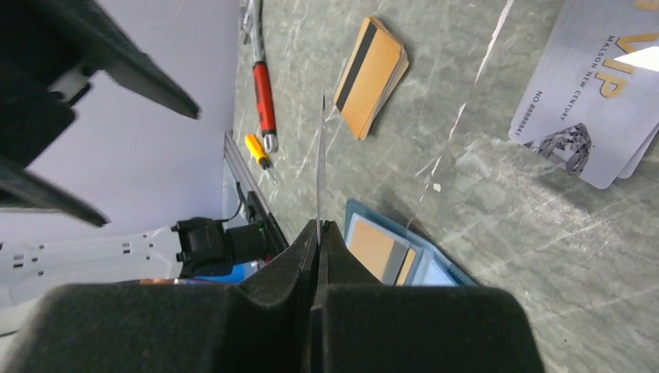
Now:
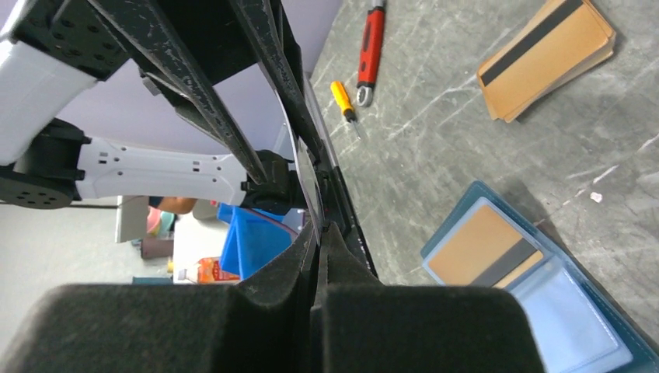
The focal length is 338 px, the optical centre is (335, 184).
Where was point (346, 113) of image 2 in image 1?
[261, 161]
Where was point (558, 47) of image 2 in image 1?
[373, 66]
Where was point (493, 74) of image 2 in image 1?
[342, 99]
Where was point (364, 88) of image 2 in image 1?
[267, 136]
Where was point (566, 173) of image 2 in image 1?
[413, 172]
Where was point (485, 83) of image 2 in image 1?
[340, 109]
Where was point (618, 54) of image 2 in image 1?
[413, 63]
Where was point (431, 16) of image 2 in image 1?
[296, 60]
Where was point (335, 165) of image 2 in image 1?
[268, 212]
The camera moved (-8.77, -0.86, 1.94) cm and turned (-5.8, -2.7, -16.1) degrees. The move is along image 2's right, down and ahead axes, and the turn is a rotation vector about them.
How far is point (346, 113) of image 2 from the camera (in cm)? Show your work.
Match in image 1: (261, 161)
Lens distortion: small
Without the rotation = (261, 161) rotated by (5.8, 2.7, 16.1) degrees = (290, 109)
Parallax in x = 290 - 346 = -56 px
Pixels from centre = 290 - 335 = -45 px
Depth = (focal length × move right - pixels from centre × move ahead) / parallax = (338 × (-8.77) - (-45) × 1.94) / (-56) = (-2964.26 - (-87.3)) / (-56) = -2876.96 / (-56) = 51.4 cm
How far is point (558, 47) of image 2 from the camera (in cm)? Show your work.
Match in image 1: (373, 66)
Lens distortion: small
Without the rotation = (373, 66) rotated by (5.8, 2.7, 16.1) degrees = (429, 44)
Parallax in x = 429 - 558 = -129 px
Pixels from centre = 429 - 335 = 94 px
Depth = (focal length × move right - pixels from centre × move ahead) / parallax = (338 × (-8.77) - 94 × 1.94) / (-129) = (-2964.26 - 182.36) / (-129) = -3146.62 / (-129) = 24.4 cm
